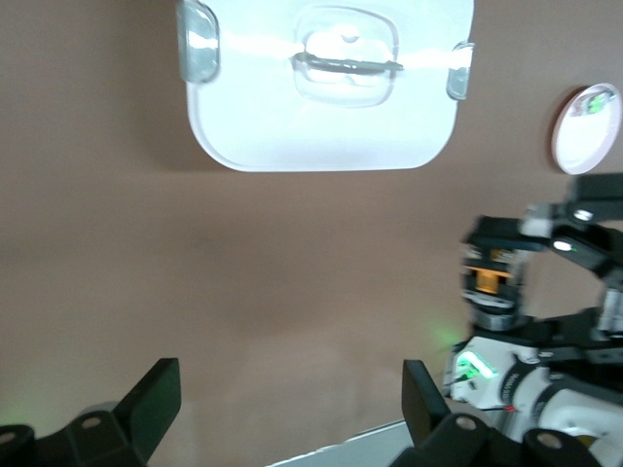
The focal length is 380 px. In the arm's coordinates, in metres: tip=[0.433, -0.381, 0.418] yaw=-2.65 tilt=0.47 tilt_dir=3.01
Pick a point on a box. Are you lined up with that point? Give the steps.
Box: pixel (321, 97)
Going straight down, the gripper lands at: (192, 188)
Gap right in the picture ≈ 0.133 m
Gap up in the picture ≈ 0.116 m
Picture right, in the arm's axes = (cos(yaw), sin(yaw)) = (cos(-2.65), sin(-2.65)) = (-0.882, -0.472)
Picture up, in the arm's axes = (-sin(yaw), cos(yaw)) = (0.472, -0.882)
Move = gap right × picture right + gap up × picture up = 0.133 × (-0.882, -0.472) + 0.116 × (0.472, -0.882) = (-0.063, -0.165) m
Target = tip + move = (0.433, -0.381) + (-0.063, -0.165) = (0.370, -0.546) m
Length of the move = √((-0.063)² + (-0.165)²) = 0.177 m
Lined up (within 0.02 m)? 0.177 ≥ 0.02, so no
